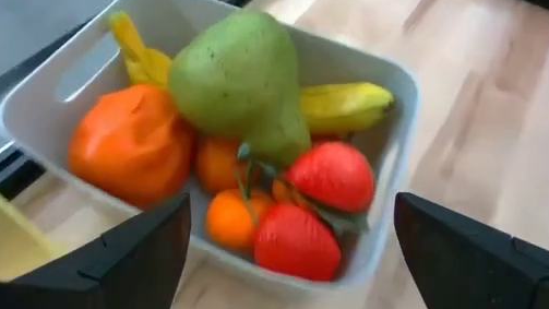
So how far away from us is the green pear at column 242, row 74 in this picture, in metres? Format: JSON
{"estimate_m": 0.172}

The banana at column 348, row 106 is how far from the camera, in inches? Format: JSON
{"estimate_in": 8.3}

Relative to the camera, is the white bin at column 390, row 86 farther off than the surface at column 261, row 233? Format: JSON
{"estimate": true}

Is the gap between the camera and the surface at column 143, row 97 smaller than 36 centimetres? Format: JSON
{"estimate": true}

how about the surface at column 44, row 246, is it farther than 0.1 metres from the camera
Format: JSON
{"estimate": true}

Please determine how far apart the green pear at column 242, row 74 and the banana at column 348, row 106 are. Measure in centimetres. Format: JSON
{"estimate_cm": 7.2}

